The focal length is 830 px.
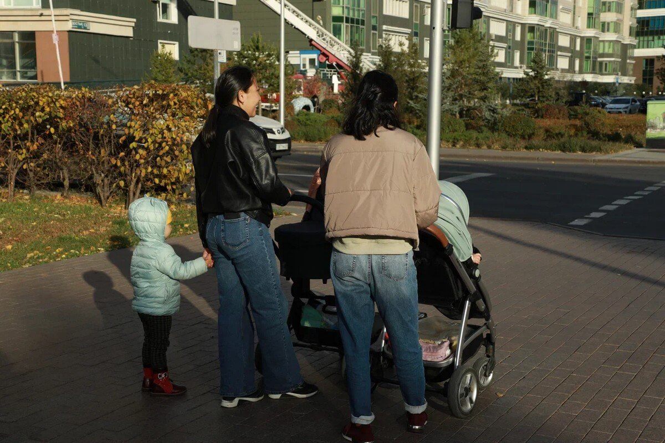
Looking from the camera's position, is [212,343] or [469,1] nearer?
[212,343]

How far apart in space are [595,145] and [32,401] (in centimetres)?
2449

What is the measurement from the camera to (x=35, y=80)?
141ft

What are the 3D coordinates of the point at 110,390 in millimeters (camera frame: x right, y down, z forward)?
(-1369, 1042, 5094)

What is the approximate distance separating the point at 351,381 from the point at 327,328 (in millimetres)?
730

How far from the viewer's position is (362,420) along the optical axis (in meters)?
4.23

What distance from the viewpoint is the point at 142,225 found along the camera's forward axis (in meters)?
4.80

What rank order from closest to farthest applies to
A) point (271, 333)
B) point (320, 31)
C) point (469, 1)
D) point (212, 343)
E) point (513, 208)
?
point (271, 333) → point (212, 343) → point (469, 1) → point (513, 208) → point (320, 31)

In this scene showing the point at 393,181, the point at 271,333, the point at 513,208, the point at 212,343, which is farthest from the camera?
the point at 513,208

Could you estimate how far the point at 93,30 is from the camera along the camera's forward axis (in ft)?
142

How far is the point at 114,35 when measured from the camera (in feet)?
148

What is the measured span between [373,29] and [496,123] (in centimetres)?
3671

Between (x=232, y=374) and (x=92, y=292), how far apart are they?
3.37m

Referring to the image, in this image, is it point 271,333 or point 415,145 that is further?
point 271,333

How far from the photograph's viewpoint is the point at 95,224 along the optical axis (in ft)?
36.8

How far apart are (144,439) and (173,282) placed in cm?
98

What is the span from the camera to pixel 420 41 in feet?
241

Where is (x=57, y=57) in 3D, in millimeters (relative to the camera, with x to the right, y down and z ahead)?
(-13797, -8212, 41500)

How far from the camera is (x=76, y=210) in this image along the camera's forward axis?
12109mm

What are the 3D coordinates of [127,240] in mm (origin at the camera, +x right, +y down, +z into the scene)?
(-2547, 230, 10266)

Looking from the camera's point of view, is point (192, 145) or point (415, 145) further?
point (192, 145)

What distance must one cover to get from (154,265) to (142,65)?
44816 mm

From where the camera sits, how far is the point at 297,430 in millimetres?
4477
